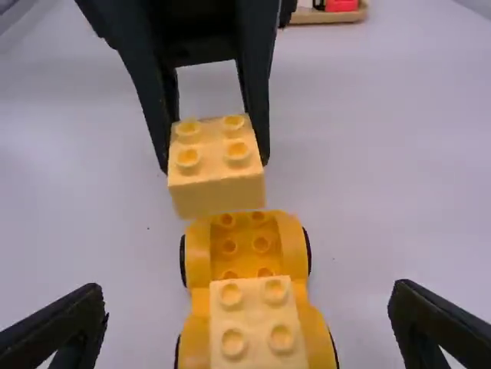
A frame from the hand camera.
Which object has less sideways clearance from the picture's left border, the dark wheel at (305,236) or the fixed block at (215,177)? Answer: the fixed block
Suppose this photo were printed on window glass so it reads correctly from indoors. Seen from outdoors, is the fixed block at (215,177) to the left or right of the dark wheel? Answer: right
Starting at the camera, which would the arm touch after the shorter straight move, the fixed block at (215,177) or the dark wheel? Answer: the fixed block
